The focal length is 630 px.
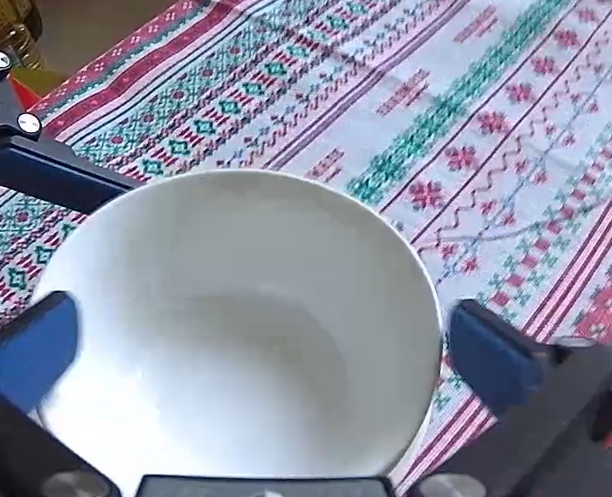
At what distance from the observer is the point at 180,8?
0.394m

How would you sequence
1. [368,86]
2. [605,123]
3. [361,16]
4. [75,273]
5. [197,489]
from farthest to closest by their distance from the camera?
[361,16] → [368,86] → [605,123] → [75,273] → [197,489]

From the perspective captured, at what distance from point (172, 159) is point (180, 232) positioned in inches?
6.10

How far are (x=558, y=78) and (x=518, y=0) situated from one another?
0.069m

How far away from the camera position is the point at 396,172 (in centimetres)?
30.2

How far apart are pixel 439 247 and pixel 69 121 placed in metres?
0.220

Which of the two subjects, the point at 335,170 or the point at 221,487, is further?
the point at 335,170

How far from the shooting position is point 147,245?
0.177 m

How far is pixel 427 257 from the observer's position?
0.275 metres

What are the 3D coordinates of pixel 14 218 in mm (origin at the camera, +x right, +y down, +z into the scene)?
(-153, -13, 312)

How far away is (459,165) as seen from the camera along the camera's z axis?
0.981ft

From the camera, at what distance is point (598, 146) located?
0.295 m

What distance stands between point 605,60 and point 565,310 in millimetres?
163

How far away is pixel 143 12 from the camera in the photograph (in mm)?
1297

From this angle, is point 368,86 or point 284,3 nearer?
point 368,86

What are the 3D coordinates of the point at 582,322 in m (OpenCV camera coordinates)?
(0.114, 0.033, 0.248)

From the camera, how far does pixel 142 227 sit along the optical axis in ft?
0.573

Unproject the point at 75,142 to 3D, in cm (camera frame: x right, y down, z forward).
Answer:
(-12.8, -5.7, 33.7)

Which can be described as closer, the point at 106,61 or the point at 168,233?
the point at 168,233

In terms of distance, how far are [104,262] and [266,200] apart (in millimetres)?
48

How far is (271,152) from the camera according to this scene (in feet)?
1.040

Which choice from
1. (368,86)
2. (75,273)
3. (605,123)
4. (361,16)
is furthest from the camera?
(361,16)
